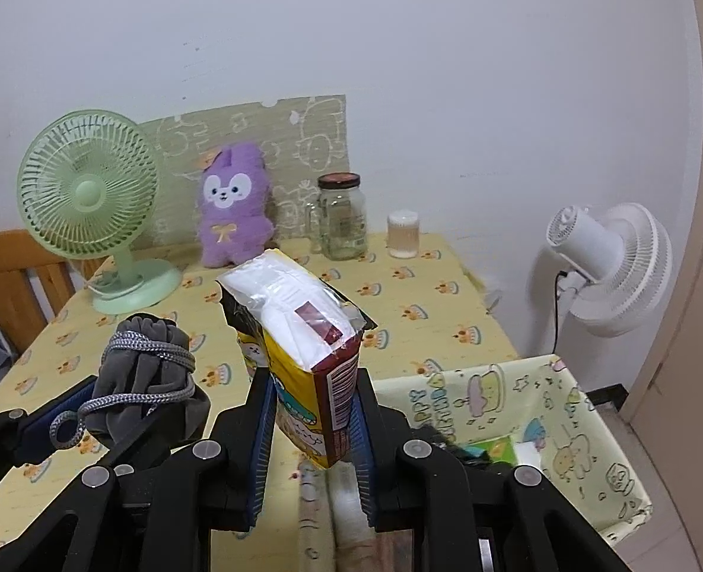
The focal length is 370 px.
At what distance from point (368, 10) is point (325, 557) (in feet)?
2.42

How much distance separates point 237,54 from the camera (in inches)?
21.43

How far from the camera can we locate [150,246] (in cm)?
70.2

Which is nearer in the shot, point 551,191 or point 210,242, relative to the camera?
point 210,242

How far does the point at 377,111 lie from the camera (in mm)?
622

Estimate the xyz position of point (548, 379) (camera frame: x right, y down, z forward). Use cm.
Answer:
(15.5, 7.1, 24.9)

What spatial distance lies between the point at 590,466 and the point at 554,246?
20.95 inches

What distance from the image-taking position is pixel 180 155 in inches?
24.45

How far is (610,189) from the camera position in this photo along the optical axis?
0.72 m

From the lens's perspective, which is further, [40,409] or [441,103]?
[441,103]

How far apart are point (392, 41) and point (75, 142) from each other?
54.7 cm

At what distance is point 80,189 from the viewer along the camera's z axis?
0.36 metres

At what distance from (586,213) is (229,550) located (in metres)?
0.74

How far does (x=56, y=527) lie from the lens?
0.135 feet

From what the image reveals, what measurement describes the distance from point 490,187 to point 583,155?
10.38 inches

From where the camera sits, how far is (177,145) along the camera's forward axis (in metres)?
0.61

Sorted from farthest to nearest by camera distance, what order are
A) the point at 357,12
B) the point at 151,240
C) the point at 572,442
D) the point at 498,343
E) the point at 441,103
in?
the point at 151,240 → the point at 441,103 → the point at 357,12 → the point at 498,343 → the point at 572,442

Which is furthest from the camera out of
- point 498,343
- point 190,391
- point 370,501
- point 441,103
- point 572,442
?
point 441,103

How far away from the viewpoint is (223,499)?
0.06 metres

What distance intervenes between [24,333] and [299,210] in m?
0.89

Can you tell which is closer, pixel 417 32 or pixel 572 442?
pixel 572 442

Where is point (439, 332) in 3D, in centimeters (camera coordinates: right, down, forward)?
(10.9, 5.7, 44.3)

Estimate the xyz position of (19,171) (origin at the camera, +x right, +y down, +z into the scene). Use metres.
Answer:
(-0.424, -0.153, 0.311)
